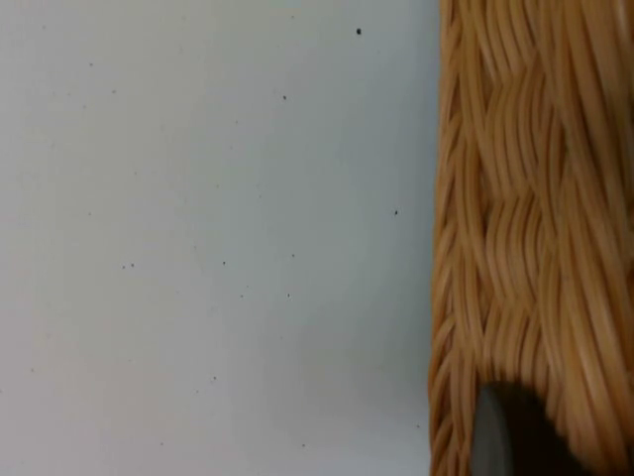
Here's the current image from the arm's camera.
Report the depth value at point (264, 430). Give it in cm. about 23.1 cm
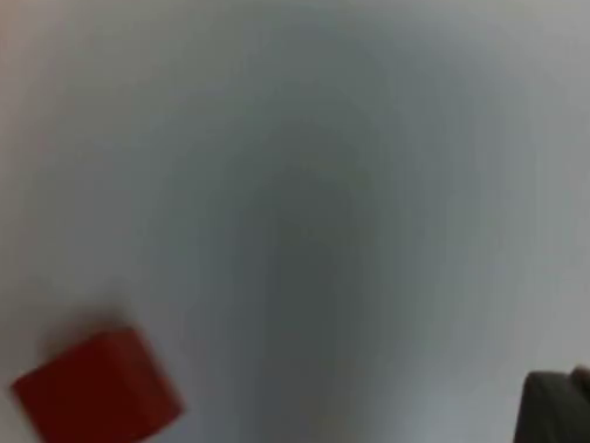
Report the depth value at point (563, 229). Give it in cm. about 36.4 cm
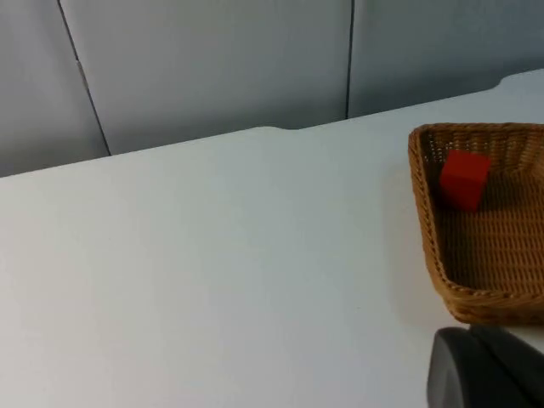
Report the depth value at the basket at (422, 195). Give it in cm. about 59.2 cm
